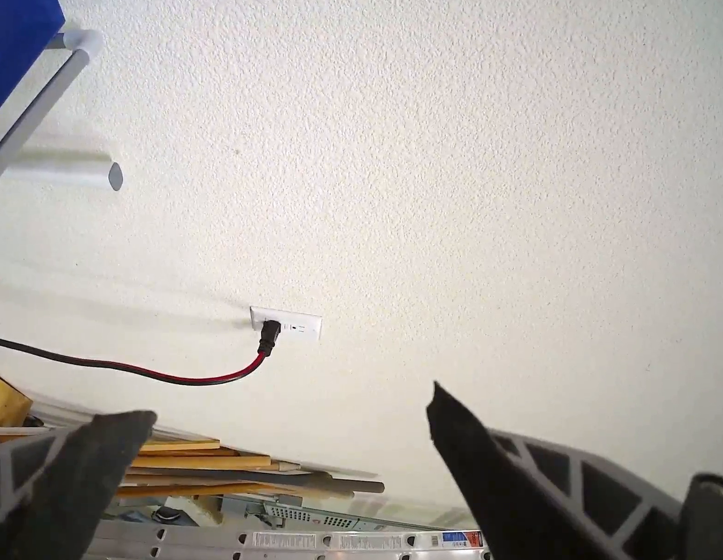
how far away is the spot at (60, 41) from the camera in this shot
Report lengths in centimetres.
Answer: 31.1 cm from the camera.
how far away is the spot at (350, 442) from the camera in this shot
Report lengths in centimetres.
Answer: 115.7 cm from the camera.
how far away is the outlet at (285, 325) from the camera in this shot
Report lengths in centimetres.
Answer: 72.0 cm from the camera.
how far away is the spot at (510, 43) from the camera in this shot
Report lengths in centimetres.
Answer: 35.7 cm from the camera.
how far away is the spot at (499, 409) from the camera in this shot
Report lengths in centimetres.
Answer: 89.2 cm from the camera.
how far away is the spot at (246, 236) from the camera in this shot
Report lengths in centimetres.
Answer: 55.6 cm from the camera.
